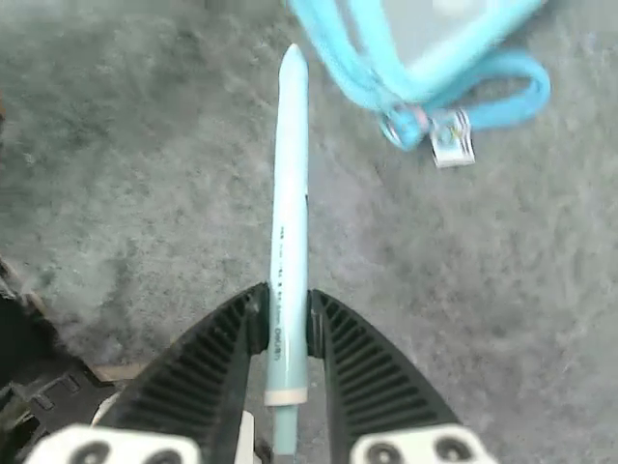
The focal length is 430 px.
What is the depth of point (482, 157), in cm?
25.9
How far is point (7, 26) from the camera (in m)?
0.217
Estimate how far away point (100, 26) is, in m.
0.223
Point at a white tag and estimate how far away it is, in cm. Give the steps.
Location: (451, 140)
Edge pixels: (447, 111), (455, 165)
Size in pixels = √((455 - 447)² + (165 - 111)²) = 55 px
Real size ≈ 3.2 cm
Distance = focal length × real size / size in pixels = 430 × 3.2 / 55 = 25.0 cm
